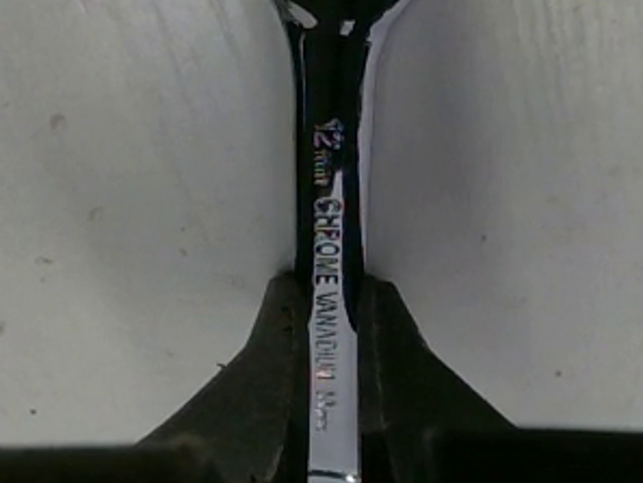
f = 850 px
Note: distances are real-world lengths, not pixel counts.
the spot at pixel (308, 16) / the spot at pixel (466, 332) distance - 2.7 in
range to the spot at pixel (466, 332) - 6.1 in
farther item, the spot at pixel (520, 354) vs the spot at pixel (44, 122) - the spot at pixel (520, 354)
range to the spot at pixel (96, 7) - 4.6 in
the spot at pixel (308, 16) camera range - 4.4 in
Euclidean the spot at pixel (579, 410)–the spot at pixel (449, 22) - 3.5 in
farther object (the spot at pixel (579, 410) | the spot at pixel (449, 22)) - the spot at pixel (579, 410)
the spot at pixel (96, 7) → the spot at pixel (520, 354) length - 3.8 in
